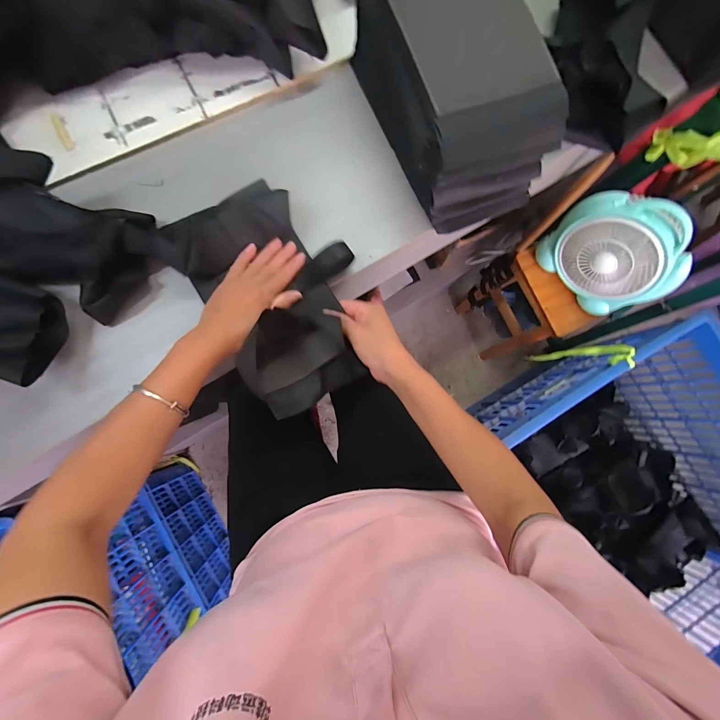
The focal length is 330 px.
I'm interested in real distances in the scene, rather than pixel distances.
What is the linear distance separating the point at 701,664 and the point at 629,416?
106.9cm

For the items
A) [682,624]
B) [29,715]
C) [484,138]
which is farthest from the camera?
[682,624]

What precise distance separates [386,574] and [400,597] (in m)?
0.03

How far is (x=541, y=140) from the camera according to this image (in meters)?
0.39

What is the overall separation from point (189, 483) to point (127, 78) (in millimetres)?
974

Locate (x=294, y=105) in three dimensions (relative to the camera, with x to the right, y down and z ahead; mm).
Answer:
(-94, -365, 475)

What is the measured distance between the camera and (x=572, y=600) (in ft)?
0.78

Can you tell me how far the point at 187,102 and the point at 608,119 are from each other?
1.974ft

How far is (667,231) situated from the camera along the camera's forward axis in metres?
0.58

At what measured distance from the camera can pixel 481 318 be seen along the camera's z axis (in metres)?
1.20

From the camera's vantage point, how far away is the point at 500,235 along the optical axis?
98.4 cm

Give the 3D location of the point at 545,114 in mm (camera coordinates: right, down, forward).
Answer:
(209, -276, 373)

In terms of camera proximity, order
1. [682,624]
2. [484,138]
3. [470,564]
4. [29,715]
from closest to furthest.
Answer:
[29,715], [470,564], [484,138], [682,624]

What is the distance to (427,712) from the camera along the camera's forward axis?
0.564 feet

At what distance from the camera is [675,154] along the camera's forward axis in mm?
593

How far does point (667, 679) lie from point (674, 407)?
3.306ft

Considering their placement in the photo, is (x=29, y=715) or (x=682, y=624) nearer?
(x=29, y=715)

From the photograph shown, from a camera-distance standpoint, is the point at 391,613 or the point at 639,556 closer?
the point at 391,613

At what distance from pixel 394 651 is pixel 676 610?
1299mm

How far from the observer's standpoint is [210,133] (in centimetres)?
46.7

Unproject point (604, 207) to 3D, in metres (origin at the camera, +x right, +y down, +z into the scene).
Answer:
(0.459, -0.286, 0.620)

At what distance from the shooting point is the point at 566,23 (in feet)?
1.61

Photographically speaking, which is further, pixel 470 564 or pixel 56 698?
pixel 470 564
